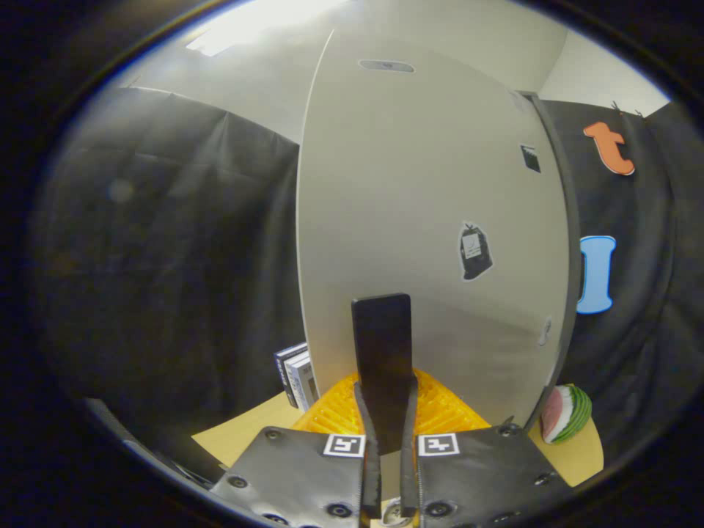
is the toy watermelon slice at x=567, y=414 closer than 200 millimetres to the camera Answer: No.
Taking 1500 millimetres as the threshold, is the surface at x=212, y=291 beyond it from the camera? Answer: No.
So how far away from us is the surface at x=581, y=240 in this picture? I need it in millimeters. Answer: 506 millimetres.
How far is the toy watermelon slice at x=567, y=414 to the surface at x=581, y=240? I need it in millimeters. Answer: 637 millimetres.
How far from the surface at x=580, y=201 is the surface at x=248, y=336? I need it in millimeters. Answer: 1331 millimetres.
